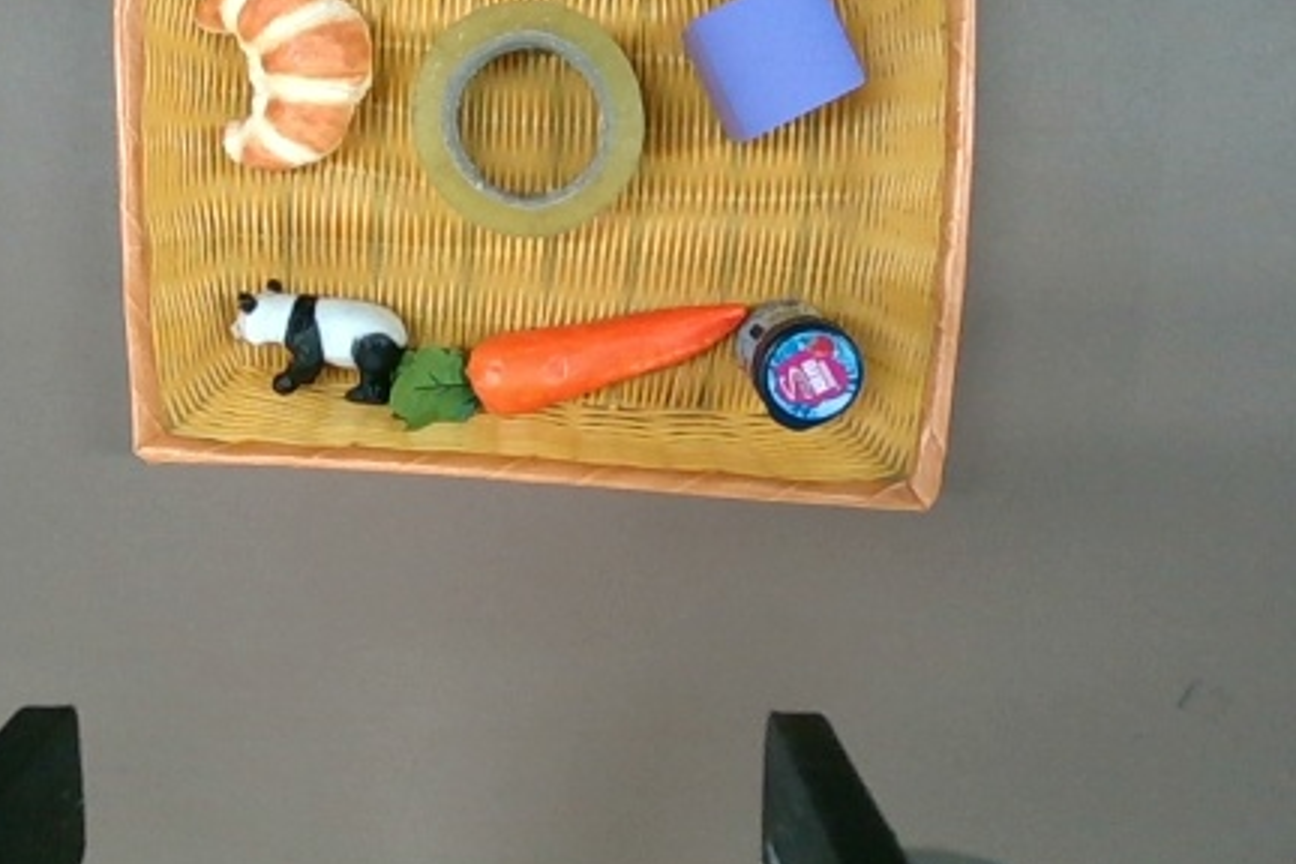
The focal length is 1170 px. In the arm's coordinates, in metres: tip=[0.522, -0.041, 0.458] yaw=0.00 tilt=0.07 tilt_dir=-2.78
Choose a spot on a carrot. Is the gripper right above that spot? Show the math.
Carrot: pixel (523, 373)
Going straight down, the gripper lands at: (533, 369)
Offset right in the picture: about -0.005 m
Offset up in the picture: about -0.001 m
Picture right, in the arm's axes = (cos(yaw), sin(yaw)) = (cos(0.00), sin(0.00)) = (1.000, 0.000)
Picture up, in the arm's axes = (-sin(yaw), cos(yaw)) = (0.000, 1.000)
Move = offset right * picture right + offset up * picture up = -0.005 * (1.000, 0.000) + (-0.001) * (0.000, 1.000) = (-0.005, -0.001) m
Goal = tip + move = (0.522, -0.041) + (-0.005, -0.001) = (0.517, -0.042) m
Length of the move = sqrt((-0.005)^2 + (-0.001)^2) = 0.005 m
Lined up (within 0.02 m)? 0.005 < 0.02, so yes
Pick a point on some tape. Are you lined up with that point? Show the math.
Tape: pixel (508, 28)
Going straight down, the gripper lands at: (533, 369)
Offset right in the picture: about -0.009 m
Offset up in the picture: about 0.166 m
Picture right, in the arm's axes = (cos(yaw), sin(yaw)) = (cos(0.00), sin(0.00)) = (1.000, 0.000)
Picture up, in the arm's axes = (-sin(yaw), cos(yaw)) = (0.000, 1.000)
Move = offset right * picture right + offset up * picture up = -0.009 * (1.000, 0.000) + 0.166 * (0.000, 1.000) = (-0.009, 0.166) m
Goal = tip + move = (0.522, -0.041) + (-0.009, 0.166) = (0.513, 0.125) m
Length of the move = sqrt((-0.009)^2 + 0.166^2) = 0.166 m
Lined up (within 0.02 m)? 0.166 >= 0.02, so no
